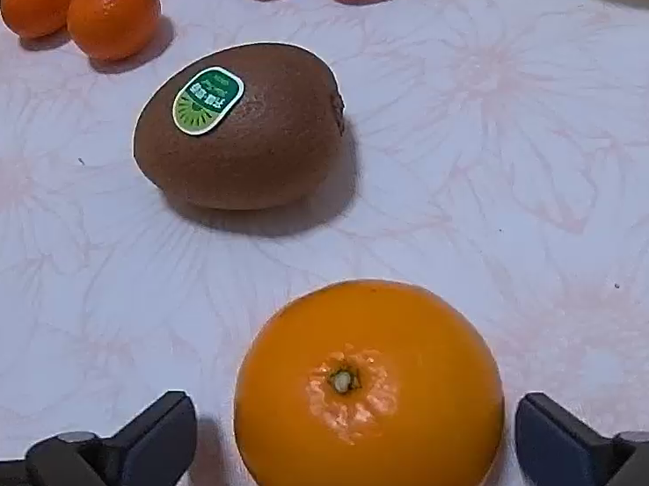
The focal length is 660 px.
**Reading this photo left to right like a line of text, which comes first, the larger orange at (368,395) or the kiwi?**
the kiwi

**Counting sideways only, which of the kiwi or the larger orange at (368,395) sits farther from the right side of the frame?**
the kiwi

**If you scatter-plot the objects' pixel coordinates on matplotlib's default y-up axes without inverting them, which of the larger orange at (368,395) or the kiwi is plotted lower?**
the kiwi

**Zoomed in at the bottom of this image and scrolling up, which of the larger orange at (368,395) or the kiwi comes into view first?**
the larger orange

